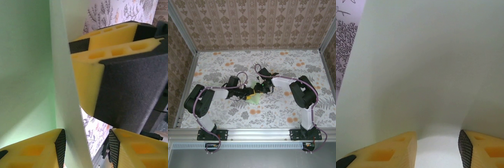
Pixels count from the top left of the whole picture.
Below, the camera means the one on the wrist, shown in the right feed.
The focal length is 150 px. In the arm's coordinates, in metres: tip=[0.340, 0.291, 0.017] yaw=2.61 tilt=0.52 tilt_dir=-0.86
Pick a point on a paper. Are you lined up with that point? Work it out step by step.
Paper: at (449, 57)
Spot straight below the gripper: (443, 132)
Gap right in the picture: about 0.005 m
Gap up in the picture: about 0.049 m
Picture right, in the arm's axes = (cos(yaw), sin(yaw)) = (cos(2.61), sin(2.61)) = (-0.862, 0.507)
Picture up, in the arm's axes = (-sin(yaw), cos(yaw)) = (-0.507, -0.862)
Move = gap right * picture right + gap up * picture up = 0.005 * (-0.862, 0.507) + 0.049 * (-0.507, -0.862) = (-0.029, -0.040) m
New position = tip + move = (0.340, 0.291) + (-0.029, -0.040) = (0.311, 0.251) m
Length of the move = sqrt((-0.029)^2 + (-0.040)^2) = 0.049 m
Lined up (within 0.02 m)? 0.049 >= 0.02, so no
